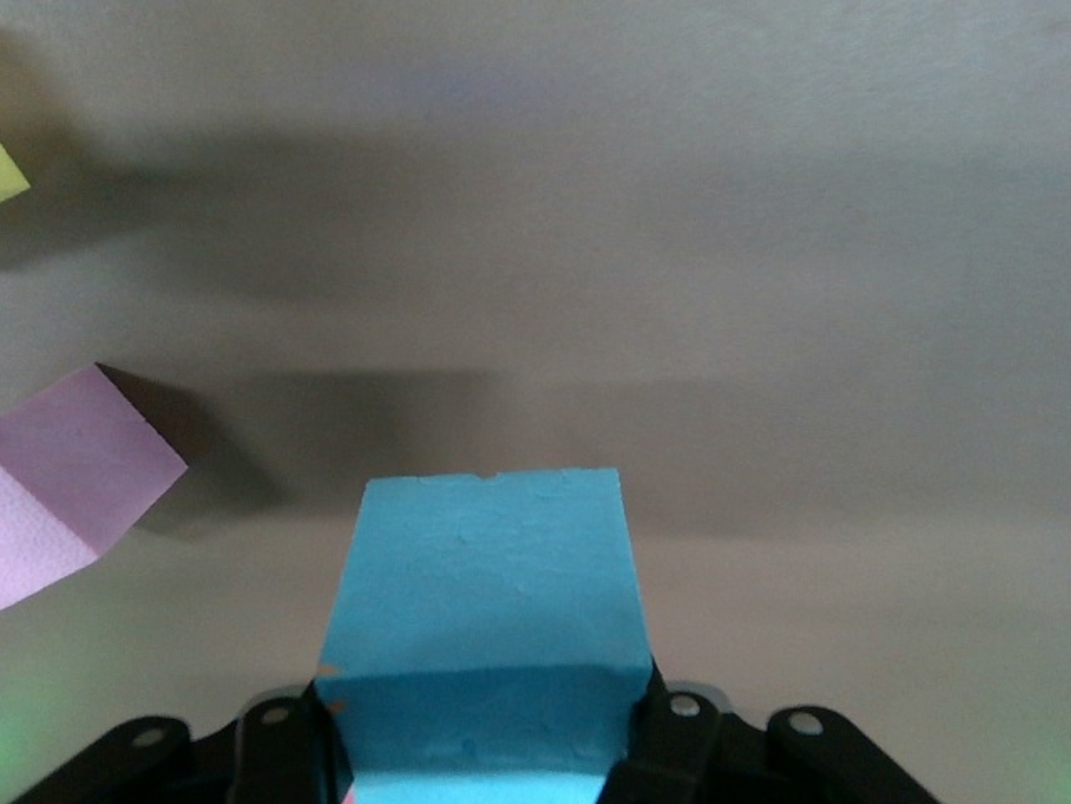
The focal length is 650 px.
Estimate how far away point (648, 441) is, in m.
0.279
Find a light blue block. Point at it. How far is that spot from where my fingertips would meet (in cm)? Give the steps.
Where the fingertips would meet: at (496, 640), depth: about 16.4 cm
Light blue block: at (489, 652), depth: about 11.6 cm
Forward = object depth - fingertip depth = 11.6 - 16.4 = -4.8 cm
Right of the fingertips: about 0.2 cm
Down from the fingertips: about -1.5 cm
Total distance = sqrt(forward^2 + right^2 + down^2) = sqrt((-4.8)^2 + 0.2^2 + (-1.5)^2) = 5.0 cm
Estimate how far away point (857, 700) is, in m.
0.346
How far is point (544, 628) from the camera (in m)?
0.121
